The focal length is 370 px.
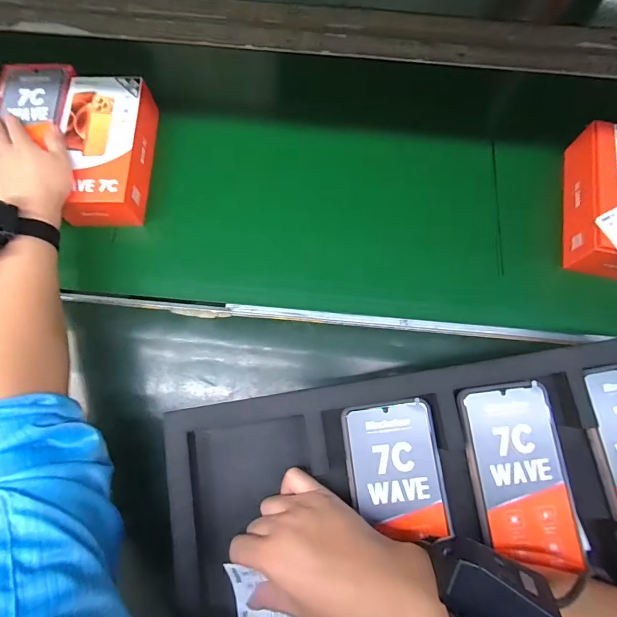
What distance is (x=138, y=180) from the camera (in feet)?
1.525

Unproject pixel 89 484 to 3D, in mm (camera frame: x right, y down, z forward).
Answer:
(-175, 140, 299)

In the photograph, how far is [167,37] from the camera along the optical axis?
59.5cm

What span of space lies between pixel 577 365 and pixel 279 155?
0.605 metres

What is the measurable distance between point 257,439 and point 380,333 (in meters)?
0.187

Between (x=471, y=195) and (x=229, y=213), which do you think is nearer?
(x=471, y=195)

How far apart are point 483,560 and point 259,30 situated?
71.7cm

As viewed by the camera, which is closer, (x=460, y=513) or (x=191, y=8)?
(x=460, y=513)

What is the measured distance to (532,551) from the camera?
0.304 meters

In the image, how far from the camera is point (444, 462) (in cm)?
32.3

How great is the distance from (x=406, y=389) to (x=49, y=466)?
0.294 metres

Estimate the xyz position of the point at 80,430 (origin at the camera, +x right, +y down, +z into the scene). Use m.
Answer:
(-0.189, 0.101, 0.309)

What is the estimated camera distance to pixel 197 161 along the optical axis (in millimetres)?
732

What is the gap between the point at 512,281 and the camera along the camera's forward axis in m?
0.501

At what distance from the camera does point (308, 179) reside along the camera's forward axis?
0.728 m

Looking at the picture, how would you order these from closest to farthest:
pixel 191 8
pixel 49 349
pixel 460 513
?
pixel 460 513
pixel 49 349
pixel 191 8

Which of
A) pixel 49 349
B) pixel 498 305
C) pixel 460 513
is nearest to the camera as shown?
pixel 460 513

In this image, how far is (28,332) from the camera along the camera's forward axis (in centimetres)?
34.1

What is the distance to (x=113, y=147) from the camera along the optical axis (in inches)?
17.56

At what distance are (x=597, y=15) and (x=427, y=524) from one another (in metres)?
1.380

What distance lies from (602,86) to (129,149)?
1.110 m

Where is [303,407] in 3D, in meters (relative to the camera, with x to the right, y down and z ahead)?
(-0.004, 0.086, 0.326)

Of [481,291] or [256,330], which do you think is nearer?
[256,330]
